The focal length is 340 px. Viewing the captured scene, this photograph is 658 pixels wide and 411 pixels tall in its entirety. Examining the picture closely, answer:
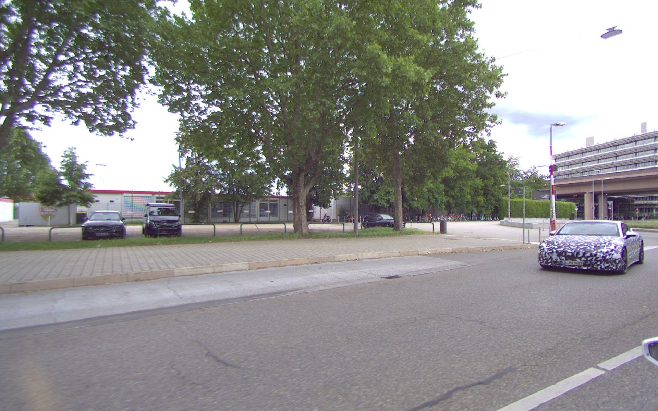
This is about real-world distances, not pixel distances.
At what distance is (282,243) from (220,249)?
2.88 m

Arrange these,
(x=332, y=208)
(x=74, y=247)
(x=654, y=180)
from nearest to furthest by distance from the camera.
(x=74, y=247) < (x=332, y=208) < (x=654, y=180)

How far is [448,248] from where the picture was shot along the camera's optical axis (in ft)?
47.0

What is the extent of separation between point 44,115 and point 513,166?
275ft

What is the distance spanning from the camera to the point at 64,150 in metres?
30.2

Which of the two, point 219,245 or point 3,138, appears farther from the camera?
point 3,138

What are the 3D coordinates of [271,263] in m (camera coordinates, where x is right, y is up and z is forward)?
(-1.79, -1.59, 9.99)

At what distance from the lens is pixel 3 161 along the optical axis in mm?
58563

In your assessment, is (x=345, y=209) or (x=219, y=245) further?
(x=345, y=209)

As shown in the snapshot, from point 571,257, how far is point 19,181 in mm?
80169

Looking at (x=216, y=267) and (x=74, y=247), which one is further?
(x=74, y=247)

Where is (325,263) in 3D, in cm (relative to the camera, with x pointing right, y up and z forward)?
(-17, -163, 1036)

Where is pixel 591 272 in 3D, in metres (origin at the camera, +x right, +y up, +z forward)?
(6.70, -1.60, 8.70)

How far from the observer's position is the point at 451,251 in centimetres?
1378

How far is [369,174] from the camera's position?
4677 centimetres

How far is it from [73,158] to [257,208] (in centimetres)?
1974

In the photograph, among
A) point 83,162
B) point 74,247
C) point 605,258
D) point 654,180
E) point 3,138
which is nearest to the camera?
point 605,258

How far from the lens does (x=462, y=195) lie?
55409mm

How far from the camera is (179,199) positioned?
3918cm

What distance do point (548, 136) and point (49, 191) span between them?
43.3 meters

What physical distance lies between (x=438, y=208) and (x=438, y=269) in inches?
2233

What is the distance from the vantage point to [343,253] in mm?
11619

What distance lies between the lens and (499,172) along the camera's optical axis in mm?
61991
